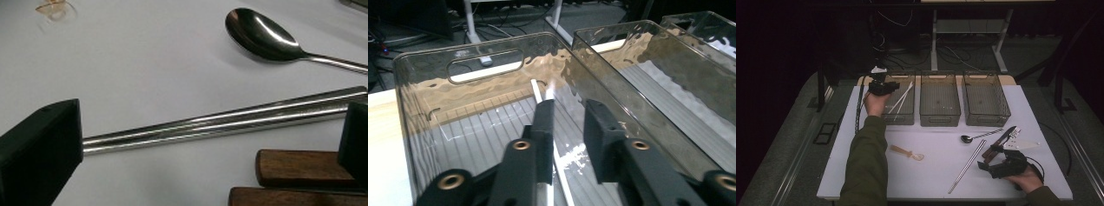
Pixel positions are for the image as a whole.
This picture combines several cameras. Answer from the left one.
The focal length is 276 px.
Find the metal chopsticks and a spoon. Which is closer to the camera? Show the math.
Metal chopsticks: at (230, 120), depth: about 14.5 cm
Spoon: at (258, 33), depth: about 16.6 cm
Depths: 14.5 < 16.6
Closer to the camera: metal chopsticks
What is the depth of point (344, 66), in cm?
15.4
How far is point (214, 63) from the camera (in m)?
0.18
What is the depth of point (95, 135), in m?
0.16
